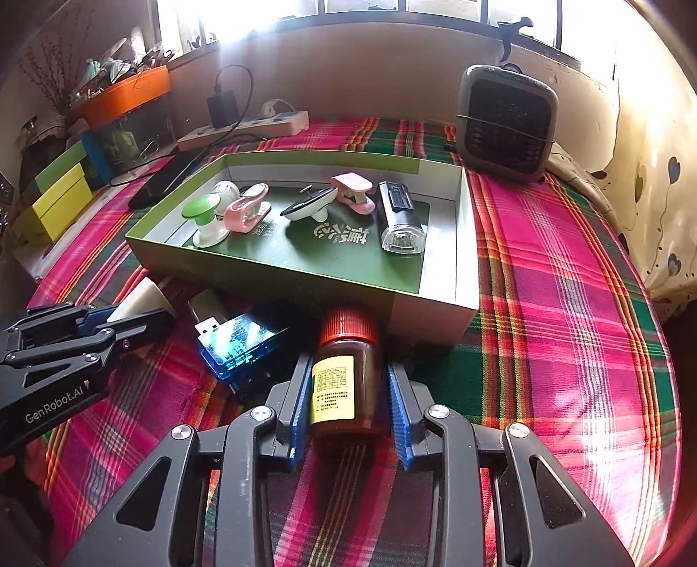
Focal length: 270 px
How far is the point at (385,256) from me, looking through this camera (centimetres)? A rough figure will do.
18

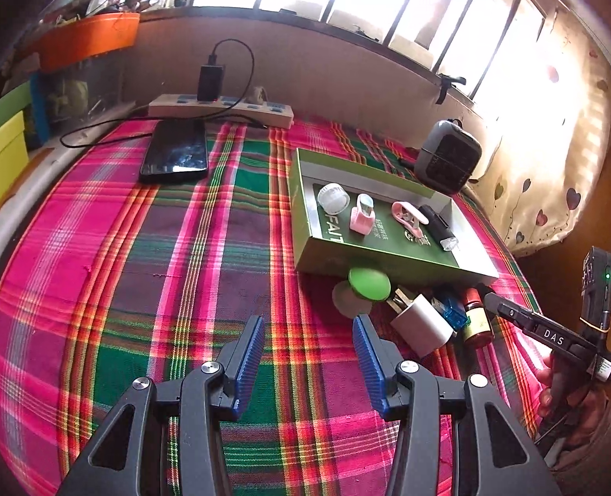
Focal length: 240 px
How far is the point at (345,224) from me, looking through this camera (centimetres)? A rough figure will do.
23

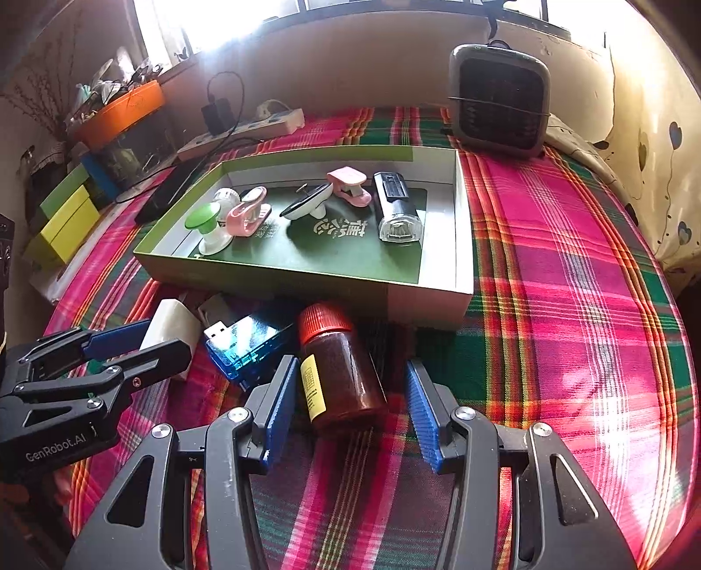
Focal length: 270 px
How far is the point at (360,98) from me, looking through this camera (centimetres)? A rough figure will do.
39

